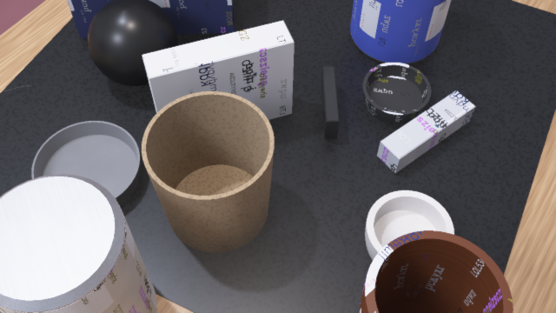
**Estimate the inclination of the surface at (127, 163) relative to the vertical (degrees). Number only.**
90

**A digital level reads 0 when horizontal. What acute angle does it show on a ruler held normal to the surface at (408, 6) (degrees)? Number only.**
0

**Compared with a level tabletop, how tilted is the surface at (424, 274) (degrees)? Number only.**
86

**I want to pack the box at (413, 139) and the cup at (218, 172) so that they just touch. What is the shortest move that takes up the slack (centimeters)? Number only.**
9

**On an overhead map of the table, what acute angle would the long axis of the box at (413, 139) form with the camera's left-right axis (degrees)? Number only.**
38

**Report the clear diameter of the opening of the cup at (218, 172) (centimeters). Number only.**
7

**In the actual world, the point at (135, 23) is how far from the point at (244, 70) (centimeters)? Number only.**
9

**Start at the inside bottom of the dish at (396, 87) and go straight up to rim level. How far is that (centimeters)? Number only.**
1

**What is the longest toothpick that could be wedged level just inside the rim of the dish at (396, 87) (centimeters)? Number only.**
5

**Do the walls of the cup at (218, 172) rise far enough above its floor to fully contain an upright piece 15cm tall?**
no

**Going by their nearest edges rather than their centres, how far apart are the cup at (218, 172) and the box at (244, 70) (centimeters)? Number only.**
2

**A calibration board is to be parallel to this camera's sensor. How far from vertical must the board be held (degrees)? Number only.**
56

